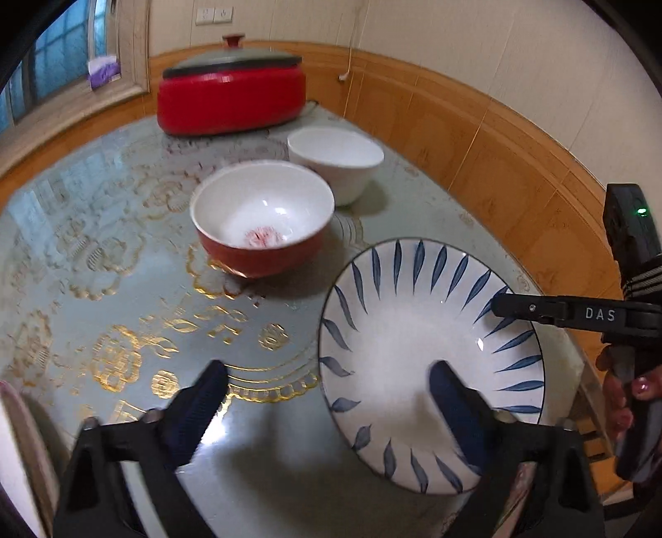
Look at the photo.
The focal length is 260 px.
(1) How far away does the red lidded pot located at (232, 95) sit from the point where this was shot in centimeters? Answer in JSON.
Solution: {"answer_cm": 29}
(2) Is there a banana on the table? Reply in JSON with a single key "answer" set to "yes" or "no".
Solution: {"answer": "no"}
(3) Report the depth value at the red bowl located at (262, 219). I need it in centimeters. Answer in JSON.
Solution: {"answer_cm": 22}
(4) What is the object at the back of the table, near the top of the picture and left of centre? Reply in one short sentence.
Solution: It is a red electric-style cooking pot with a lid.
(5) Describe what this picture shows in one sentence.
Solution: A wide-angle view from a gripper shows a table with a gold floral pattern holding dishes and a red lidded pot, while a hand holds another black gripper device at the right.
